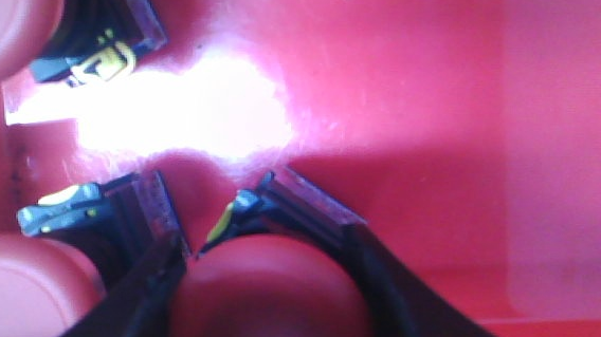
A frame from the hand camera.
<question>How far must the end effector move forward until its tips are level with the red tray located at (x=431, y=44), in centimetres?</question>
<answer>6 centimetres along the approach axis.</answer>
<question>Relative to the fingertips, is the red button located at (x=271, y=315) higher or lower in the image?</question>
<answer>The red button located at (x=271, y=315) is lower in the image.</answer>
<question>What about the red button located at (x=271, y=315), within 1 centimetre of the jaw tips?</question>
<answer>No</answer>
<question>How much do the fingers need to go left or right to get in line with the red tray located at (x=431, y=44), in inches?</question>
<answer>It's 2 inches to the right.</answer>
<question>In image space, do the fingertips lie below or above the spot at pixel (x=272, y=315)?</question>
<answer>In the camera image, the fingertips are above the spot at pixel (x=272, y=315).</answer>
